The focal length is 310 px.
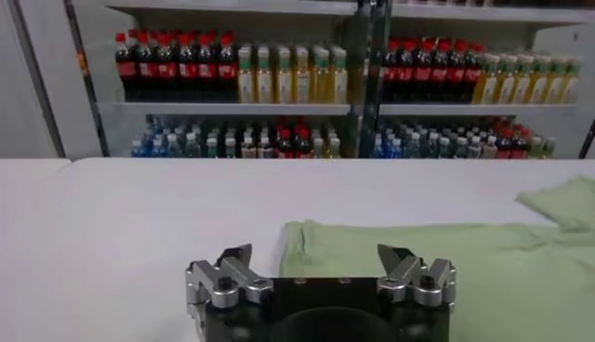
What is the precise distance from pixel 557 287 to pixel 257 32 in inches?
54.53

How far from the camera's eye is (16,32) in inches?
61.27

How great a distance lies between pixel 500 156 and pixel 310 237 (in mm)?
1359

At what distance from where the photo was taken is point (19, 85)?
1.662 m

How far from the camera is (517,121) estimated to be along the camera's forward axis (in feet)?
5.398

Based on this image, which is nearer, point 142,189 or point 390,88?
point 142,189

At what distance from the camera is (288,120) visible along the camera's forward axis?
141.0 cm

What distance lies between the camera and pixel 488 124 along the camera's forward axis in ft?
4.789

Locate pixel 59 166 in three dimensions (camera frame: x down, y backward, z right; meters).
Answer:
(-0.015, -0.478, -0.375)

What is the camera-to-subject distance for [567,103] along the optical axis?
4.289 feet

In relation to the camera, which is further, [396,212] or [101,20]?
[101,20]

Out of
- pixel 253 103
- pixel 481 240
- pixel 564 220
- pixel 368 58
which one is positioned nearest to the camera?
pixel 481 240

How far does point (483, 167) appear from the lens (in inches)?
20.90

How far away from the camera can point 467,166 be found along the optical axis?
53.2 cm

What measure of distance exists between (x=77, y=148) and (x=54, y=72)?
436 mm

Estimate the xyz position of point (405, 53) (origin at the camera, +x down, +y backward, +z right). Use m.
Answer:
(-0.476, -1.186, 0.420)

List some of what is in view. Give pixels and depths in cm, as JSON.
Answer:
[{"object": "shirt", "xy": [493, 276], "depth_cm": 30.1}]

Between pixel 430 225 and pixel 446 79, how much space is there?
1062mm
